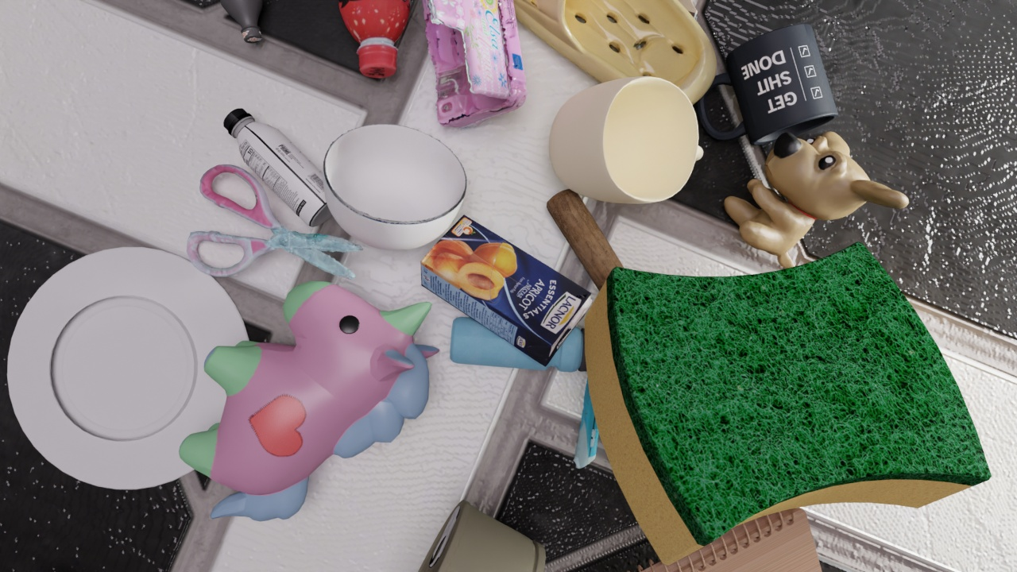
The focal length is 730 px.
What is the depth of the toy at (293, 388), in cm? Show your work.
Edges: (201, 473), (427, 303)
Actual span ≈ 22.6 cm
Span in the image = √((427 - 201)² + (473 - 303)²) = 283 px
Depth = focal length · actual span / span in the image = 730 · 22.6 / 283 = 58.3 cm
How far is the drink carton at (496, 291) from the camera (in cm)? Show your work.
Edges: (441, 237), (579, 329)
Actual span ≈ 13.5 cm
Span in the image = √((579 - 441)² + (329 - 237)²) = 166 px
Depth = focal length · actual span / span in the image = 730 · 13.5 / 166 = 59.4 cm
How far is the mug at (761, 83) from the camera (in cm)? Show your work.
Edges: (696, 111), (825, 72)
Actual span ≈ 11.5 cm
Span in the image = √((825 - 696)² + (111 - 72)²) = 135 px
Depth = focal length · actual span / span in the image = 730 · 11.5 / 135 = 62.2 cm
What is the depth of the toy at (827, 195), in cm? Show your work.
Edges: (843, 139), (747, 244)
Actual span ≈ 11.8 cm
Span in the image = √((843 - 747)² + (244 - 139)²) = 142 px
Depth = focal length · actual span / span in the image = 730 · 11.8 / 142 = 60.7 cm
